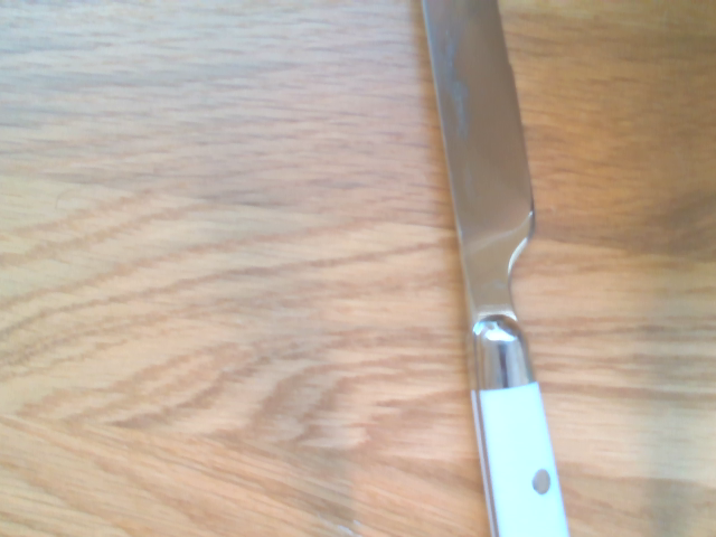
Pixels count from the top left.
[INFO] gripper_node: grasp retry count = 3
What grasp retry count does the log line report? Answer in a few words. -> 3 retries
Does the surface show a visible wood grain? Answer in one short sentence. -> Yes, the surface has a visible wood grain.
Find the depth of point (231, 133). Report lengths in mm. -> 143
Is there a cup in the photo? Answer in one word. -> No
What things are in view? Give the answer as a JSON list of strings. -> ["knife", "wooden surface"]
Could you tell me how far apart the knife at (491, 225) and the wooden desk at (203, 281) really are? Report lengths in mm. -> 62
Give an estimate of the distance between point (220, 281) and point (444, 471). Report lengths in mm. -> 62
